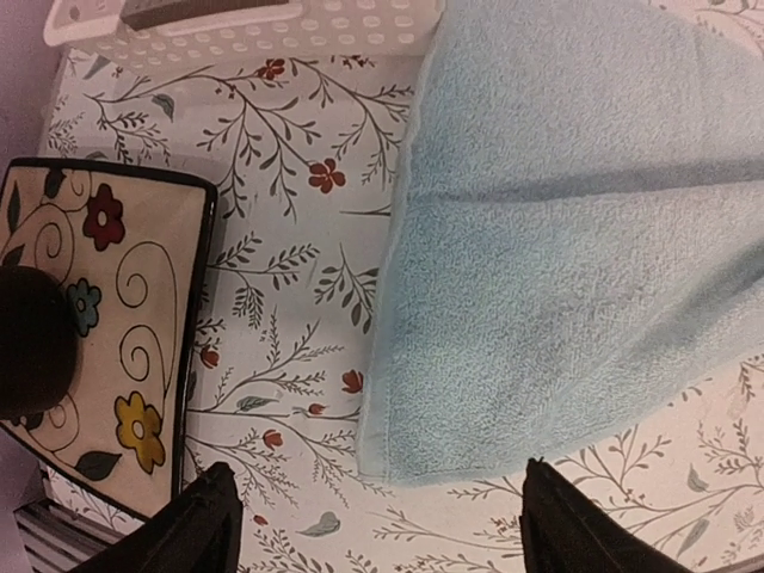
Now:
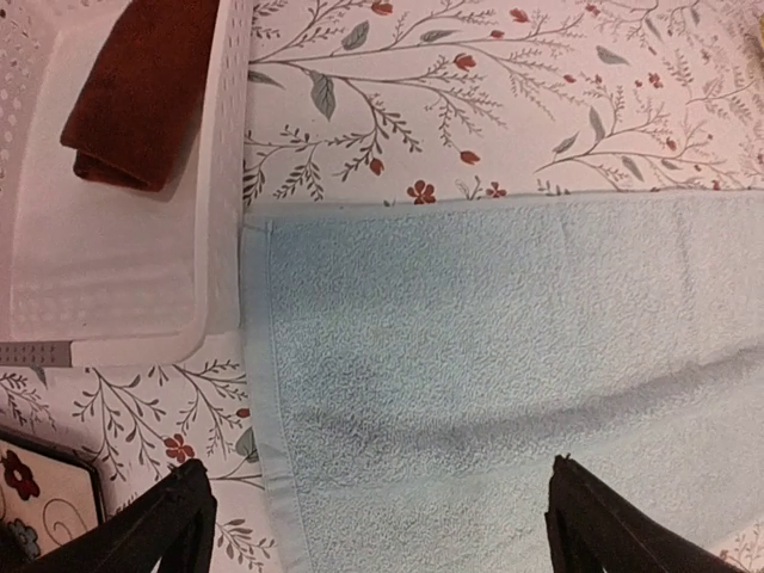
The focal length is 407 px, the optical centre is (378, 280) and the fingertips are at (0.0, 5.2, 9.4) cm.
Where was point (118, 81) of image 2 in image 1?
out of view
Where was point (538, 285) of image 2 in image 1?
[670, 79]
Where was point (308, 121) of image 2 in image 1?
out of view
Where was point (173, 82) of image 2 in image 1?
out of view
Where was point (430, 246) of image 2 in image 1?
[578, 8]
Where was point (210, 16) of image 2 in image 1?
out of view
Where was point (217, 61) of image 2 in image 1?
out of view
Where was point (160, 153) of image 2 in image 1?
out of view
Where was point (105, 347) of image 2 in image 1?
out of view
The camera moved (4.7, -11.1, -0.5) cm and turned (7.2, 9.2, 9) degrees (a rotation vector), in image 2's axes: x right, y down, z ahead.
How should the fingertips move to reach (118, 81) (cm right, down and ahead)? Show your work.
Match in image 1: out of view, so can't triangulate
Depth ≈ 17.4 cm
Right of the camera ≈ -14.3 cm
Down from the camera ≈ -11.0 cm
From the fingertips = (right, down, depth) - fingertips = (-14.3, -11.0, 17.4) - (0.0, 5.2, 9.4) = (-14.3, -16.2, 8.0) cm
Between the fingers? no
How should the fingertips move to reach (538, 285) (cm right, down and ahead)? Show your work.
Match in image 1: (670, 79)
Lens distortion: too large to triangulate
Depth ≈ 22.8 cm
Right of the camera ≈ 9.5 cm
Down from the camera ≈ 0.3 cm
From the fingertips = (right, down, depth) - fingertips = (9.5, 0.3, 22.8) - (0.0, 5.2, 9.4) = (9.5, -4.9, 13.4) cm
Between the fingers? no
